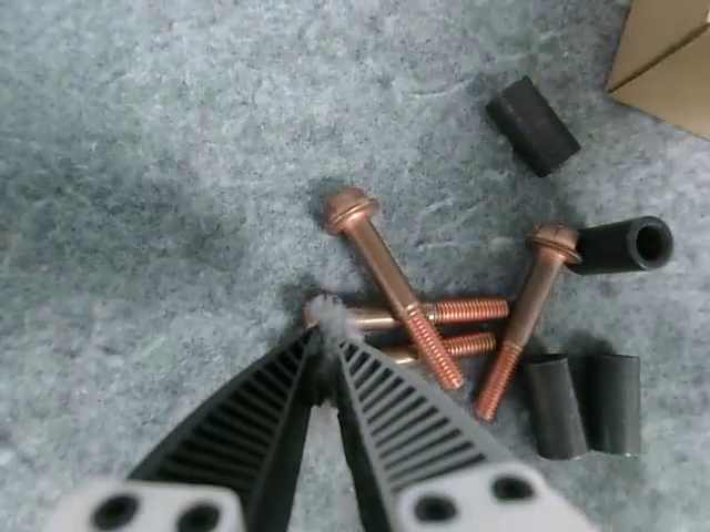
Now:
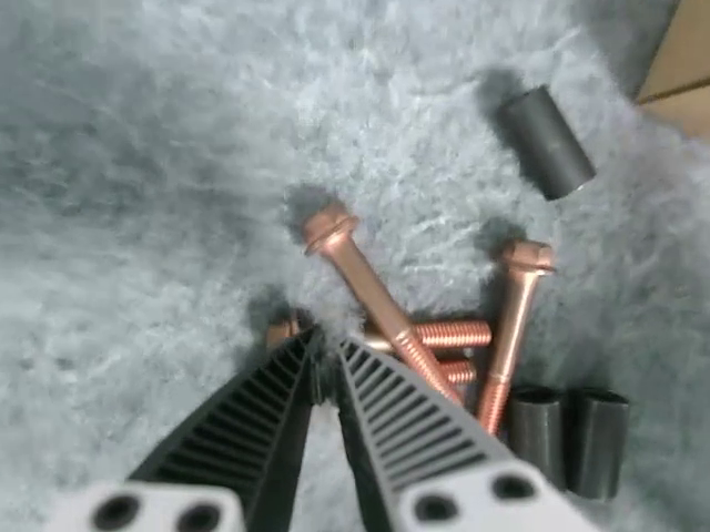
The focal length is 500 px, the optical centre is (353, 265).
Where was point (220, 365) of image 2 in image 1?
[254, 347]
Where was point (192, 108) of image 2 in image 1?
[223, 116]
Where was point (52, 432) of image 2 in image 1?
[97, 420]
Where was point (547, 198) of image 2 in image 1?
[540, 178]
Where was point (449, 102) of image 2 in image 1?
[446, 100]
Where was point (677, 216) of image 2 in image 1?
[657, 189]
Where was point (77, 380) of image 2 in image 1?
[122, 365]
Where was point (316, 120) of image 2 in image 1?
[331, 122]
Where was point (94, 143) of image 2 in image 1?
[138, 150]
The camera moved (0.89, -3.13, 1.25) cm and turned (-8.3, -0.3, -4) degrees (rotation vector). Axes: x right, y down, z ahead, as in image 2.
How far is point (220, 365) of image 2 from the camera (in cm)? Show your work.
Same point in image 1: (254, 347)
Lens distortion: small
With the camera's turn undone = (254, 347) rotated by (8.3, 0.3, 4) degrees = (255, 267)
Shift in y = 267 - 365 = -98 px
Pixels from centre = 267 - 265 = 2 px
Depth = (focal length × move down - pixels from centre × move ahead) / shift = (500 × (-3.13) - 2 × 1.25) / (-98) = (-1565 - 2.5) / (-98) = -1567.5 / (-98) = 16.0 cm
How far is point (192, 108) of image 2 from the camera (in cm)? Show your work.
Same point in image 1: (223, 116)
Lens distortion: small
With the camera's turn undone = (223, 116) rotated by (8.3, 0.3, 4) degrees = (232, 24)
Shift in y = 24 - 108 = -84 px
Pixels from centre = 24 - 265 = -241 px
Depth = (focal length × move down - pixels from centre × move ahead) / shift = (500 × (-3.13) - (-241) × 1.25) / (-84) = (-1565 - (-301.25)) / (-84) = -1263.75 / (-84) = 15.0 cm
